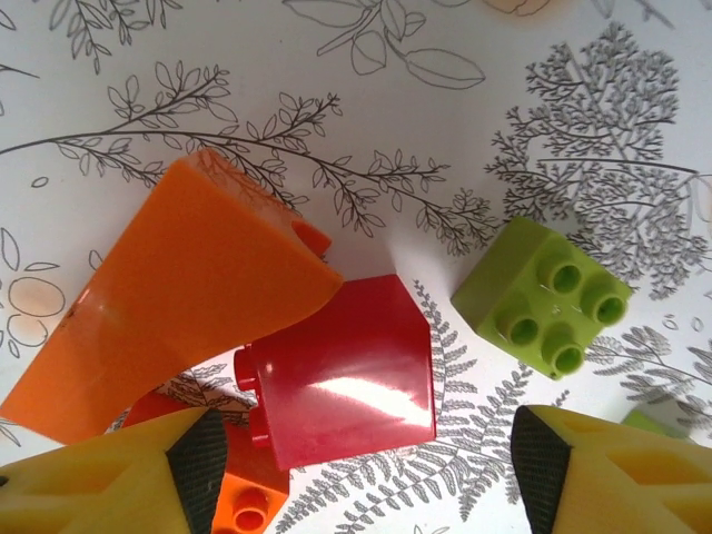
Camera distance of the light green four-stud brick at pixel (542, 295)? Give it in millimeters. 108 millimeters
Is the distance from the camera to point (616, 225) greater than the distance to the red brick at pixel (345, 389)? yes
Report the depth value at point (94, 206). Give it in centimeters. 10.4 centimeters
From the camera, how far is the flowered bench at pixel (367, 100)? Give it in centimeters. 10.5 centimeters
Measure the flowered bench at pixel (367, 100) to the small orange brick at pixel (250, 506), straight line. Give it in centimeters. 10.7 centimeters
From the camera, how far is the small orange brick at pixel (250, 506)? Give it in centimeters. 11.2 centimeters
